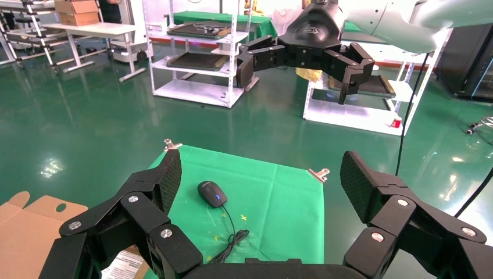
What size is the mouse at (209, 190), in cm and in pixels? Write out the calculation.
True size ≈ 8.6 cm
Edges: (203, 182), (220, 205)
Apparent size = √((220 - 203)² + (205 - 182)²) = 29 px
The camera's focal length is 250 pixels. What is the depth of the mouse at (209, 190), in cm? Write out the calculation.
Depth = focal length · true size / apparent size = 250 · 8.6 / 29 = 74.1 cm
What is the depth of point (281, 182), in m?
0.845
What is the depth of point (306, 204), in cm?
76.4
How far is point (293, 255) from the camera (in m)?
0.620
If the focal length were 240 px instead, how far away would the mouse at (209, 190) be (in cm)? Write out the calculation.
Depth = focal length · true size / apparent size = 240 · 8.6 / 29 = 71.2 cm
